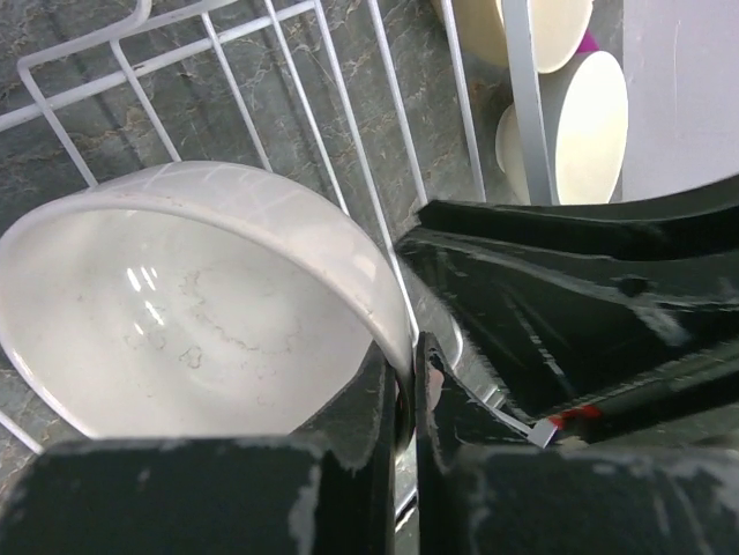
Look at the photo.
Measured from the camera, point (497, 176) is 37 cm away.
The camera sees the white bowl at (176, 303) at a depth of 17 cm.
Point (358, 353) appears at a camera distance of 17 cm.
